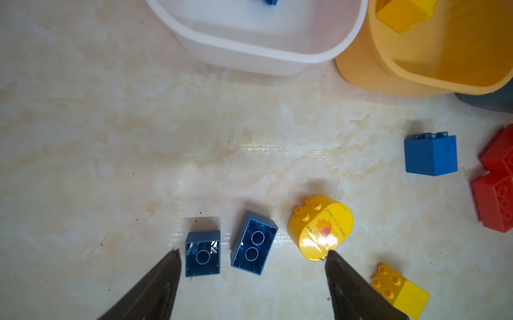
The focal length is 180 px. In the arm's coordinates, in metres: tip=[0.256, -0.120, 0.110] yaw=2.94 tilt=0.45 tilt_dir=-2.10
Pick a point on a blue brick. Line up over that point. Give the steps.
Blue brick: at (259, 229)
Where the gripper would land: (236, 203)
Offset right in the picture ≈ 0.021 m
Offset up in the picture ≈ -0.020 m
Picture right, in the arm's axes = (cos(yaw), sin(yaw)) = (cos(2.94), sin(2.94)) = (-0.980, 0.200)
Picture up, in the arm's axes = (-sin(yaw), cos(yaw)) = (-0.200, -0.980)
Move = offset right × picture right + offset up × picture up = 0.021 × (-0.980, 0.200) + (-0.020) × (-0.200, -0.980) = (-0.017, 0.024) m
New position = tip + move = (0.256, -0.120) + (-0.017, 0.024) = (0.239, -0.096) m
Distance to move = √((-0.017)² + 0.024²) = 0.029 m
Lined up already (within 0.02 m)? 0.029 ≥ 0.02, so no
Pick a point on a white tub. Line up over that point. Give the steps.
White tub: at (250, 36)
Where the gripper would land: (236, 203)
Offset right in the picture ≈ 0.014 m
Offset up in the picture ≈ 0.162 m
Picture right, in the arm's axes = (cos(yaw), sin(yaw)) = (cos(2.94), sin(2.94)) = (-0.980, 0.200)
Picture up, in the arm's axes = (-sin(yaw), cos(yaw)) = (-0.200, -0.980)
Move = offset right × picture right + offset up × picture up = 0.014 × (-0.980, 0.200) + 0.162 × (-0.200, -0.980) = (-0.046, -0.156) m
New position = tip + move = (0.256, -0.120) + (-0.046, -0.156) = (0.210, -0.276) m
Distance to move = √((-0.046)² + (-0.156)²) = 0.163 m
Lined up already (within 0.02 m)? 0.163 ≥ 0.02, so no
